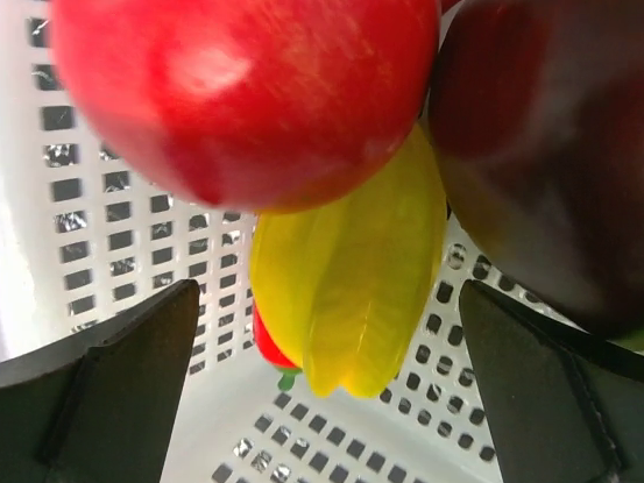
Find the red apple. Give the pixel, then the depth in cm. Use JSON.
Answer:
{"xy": [249, 66], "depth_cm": 8.4}

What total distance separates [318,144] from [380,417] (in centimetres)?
15.5

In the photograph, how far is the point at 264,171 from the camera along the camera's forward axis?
0.099 m

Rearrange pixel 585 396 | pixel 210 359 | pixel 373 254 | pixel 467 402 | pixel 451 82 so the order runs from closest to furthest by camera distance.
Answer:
1. pixel 585 396
2. pixel 451 82
3. pixel 373 254
4. pixel 467 402
5. pixel 210 359

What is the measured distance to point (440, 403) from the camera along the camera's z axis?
18.9cm

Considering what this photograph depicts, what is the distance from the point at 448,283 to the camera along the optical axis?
0.168 meters

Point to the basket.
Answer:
[108, 180]

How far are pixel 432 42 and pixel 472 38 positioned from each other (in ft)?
0.035

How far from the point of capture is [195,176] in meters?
0.100

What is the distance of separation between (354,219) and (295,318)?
0.045 m

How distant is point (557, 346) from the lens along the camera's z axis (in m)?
0.089

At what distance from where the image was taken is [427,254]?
146 millimetres

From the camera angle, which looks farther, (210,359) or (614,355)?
(210,359)

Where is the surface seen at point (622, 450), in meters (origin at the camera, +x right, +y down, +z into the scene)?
(0.045, 0.031, 0.067)

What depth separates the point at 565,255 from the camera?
3.42 inches

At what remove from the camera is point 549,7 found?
0.079 m

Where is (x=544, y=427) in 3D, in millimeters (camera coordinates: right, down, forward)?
(46, 38, 92)

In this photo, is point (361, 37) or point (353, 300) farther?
point (353, 300)

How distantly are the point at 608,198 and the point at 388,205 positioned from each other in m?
0.071
